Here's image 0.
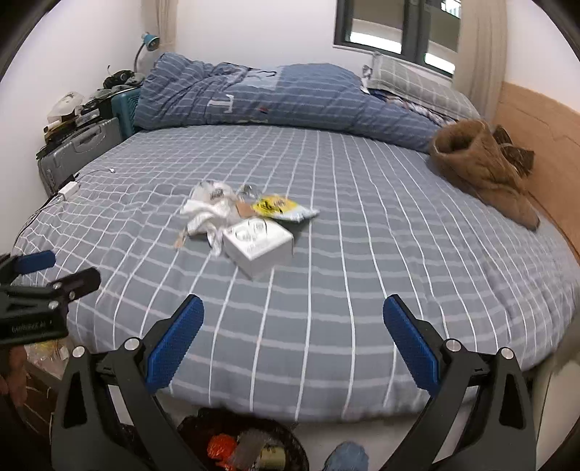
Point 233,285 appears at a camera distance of 10.5 inches.
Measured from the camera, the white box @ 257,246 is 10.8 inches away.
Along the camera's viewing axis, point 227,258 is 12.1 inches out.
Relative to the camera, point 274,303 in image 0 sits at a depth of 9.8 inches.
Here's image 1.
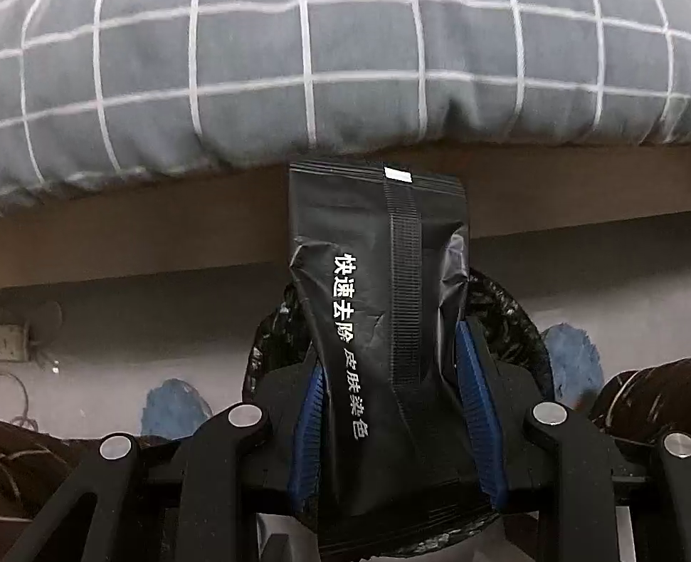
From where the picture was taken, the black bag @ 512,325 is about 15.3 inches away.
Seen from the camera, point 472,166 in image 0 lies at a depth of 19.9 inches.
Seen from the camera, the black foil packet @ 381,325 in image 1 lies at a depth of 4.8 inches.
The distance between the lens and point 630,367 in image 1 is 24.0 inches.
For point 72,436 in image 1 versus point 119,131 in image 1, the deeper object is point 72,436 in image 1.
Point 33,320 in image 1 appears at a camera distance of 24.8 inches.
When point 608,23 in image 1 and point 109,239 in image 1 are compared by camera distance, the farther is point 109,239 in image 1.
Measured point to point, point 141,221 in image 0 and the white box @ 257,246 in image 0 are 9.7 inches apart.
